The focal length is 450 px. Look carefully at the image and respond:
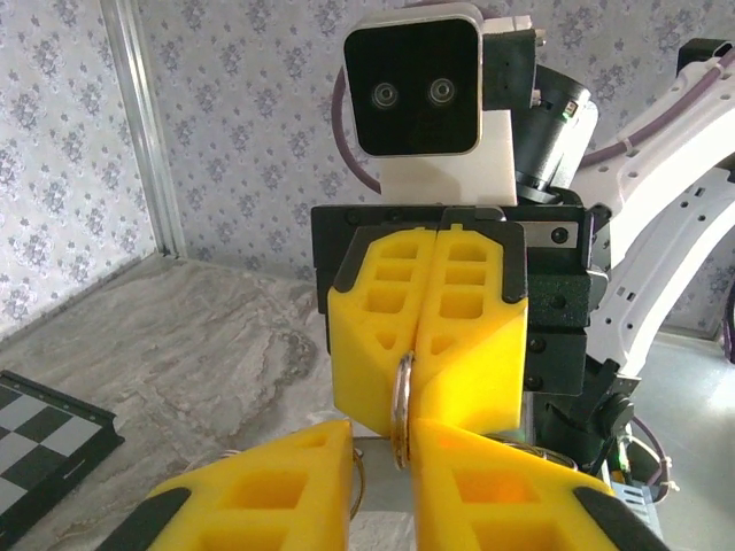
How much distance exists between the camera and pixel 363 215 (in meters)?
0.16

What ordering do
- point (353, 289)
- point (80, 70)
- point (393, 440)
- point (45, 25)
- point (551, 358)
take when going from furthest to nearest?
point (80, 70) > point (45, 25) > point (551, 358) > point (353, 289) > point (393, 440)

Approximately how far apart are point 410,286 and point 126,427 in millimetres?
532

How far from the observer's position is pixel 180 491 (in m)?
0.06

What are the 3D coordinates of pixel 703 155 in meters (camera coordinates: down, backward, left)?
(-0.083, -0.306, -0.227)

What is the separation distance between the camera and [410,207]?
0.16 meters

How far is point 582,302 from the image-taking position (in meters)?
0.16

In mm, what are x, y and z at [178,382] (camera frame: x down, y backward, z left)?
(139, -587, 255)

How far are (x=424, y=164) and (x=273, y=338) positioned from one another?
1.823ft

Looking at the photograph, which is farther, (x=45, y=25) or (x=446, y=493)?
(x=45, y=25)

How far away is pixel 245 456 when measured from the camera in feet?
0.24

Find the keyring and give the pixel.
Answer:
(401, 405)

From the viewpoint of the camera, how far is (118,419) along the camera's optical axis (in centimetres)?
53.1

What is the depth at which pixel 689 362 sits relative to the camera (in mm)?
652

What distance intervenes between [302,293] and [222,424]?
29.6 centimetres

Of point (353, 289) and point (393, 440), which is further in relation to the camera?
point (353, 289)

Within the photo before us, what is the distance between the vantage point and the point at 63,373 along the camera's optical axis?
59.3cm

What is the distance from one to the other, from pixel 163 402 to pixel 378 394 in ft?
1.78
